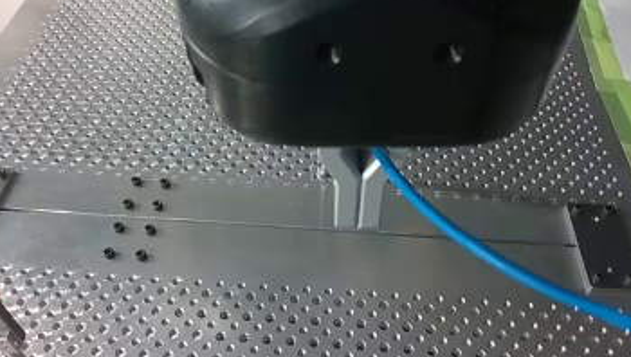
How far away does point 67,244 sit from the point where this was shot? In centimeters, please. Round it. 52cm
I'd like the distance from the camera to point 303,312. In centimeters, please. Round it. 48cm
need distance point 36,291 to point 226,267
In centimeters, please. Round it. 17cm
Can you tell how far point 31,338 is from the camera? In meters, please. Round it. 0.46m
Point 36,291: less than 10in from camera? nope
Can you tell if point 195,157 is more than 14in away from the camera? yep
